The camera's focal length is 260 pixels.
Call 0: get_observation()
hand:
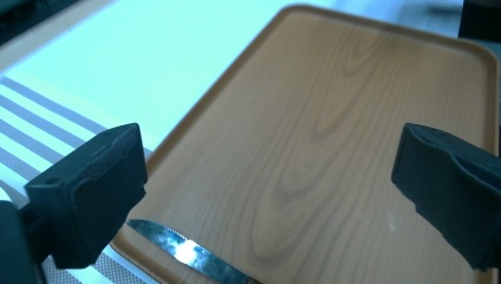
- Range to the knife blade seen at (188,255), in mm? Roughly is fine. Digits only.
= 190
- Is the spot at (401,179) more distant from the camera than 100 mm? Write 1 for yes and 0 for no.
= 0
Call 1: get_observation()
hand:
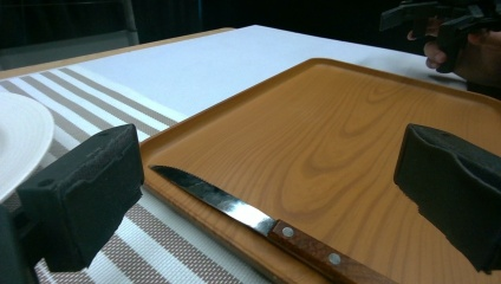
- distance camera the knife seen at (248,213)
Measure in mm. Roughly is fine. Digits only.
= 158
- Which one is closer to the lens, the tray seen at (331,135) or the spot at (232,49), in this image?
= tray seen at (331,135)
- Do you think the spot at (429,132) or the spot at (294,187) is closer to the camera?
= spot at (429,132)
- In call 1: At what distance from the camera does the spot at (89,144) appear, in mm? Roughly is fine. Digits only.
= 69
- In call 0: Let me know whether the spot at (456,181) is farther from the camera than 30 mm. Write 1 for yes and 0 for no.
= 1
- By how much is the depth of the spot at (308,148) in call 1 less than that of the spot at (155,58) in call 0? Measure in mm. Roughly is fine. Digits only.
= 104
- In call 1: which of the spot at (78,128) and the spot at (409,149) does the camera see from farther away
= spot at (78,128)
